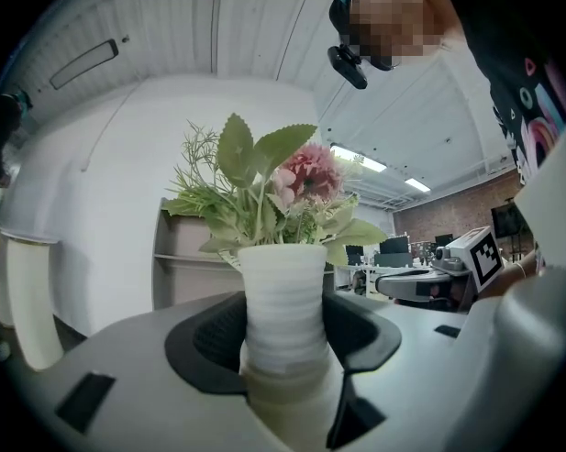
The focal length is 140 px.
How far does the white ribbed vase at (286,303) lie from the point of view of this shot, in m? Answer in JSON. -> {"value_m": 0.08}
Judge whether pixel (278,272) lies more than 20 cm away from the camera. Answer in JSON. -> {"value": false}
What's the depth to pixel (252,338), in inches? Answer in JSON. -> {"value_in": 4}
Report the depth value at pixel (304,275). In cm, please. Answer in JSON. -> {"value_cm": 8}
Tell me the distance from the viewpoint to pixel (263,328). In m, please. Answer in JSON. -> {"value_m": 0.08}
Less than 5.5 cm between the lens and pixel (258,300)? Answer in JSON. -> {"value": false}
